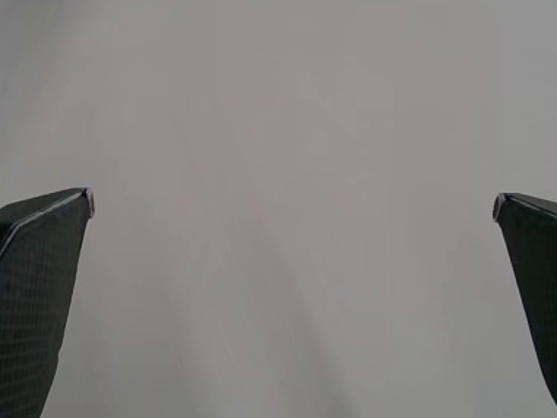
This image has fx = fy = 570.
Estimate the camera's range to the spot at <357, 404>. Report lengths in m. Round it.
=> I'd say 0.19 meters.
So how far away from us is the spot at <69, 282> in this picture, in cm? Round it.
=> It's 9 centimeters away.
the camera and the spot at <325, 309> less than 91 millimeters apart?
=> nope
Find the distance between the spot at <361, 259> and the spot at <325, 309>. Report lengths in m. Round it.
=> It comes to 0.02 meters.
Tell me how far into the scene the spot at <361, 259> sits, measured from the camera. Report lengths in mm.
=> It's roughly 214 millimeters from the lens.
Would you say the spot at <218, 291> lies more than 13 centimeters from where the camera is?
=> yep
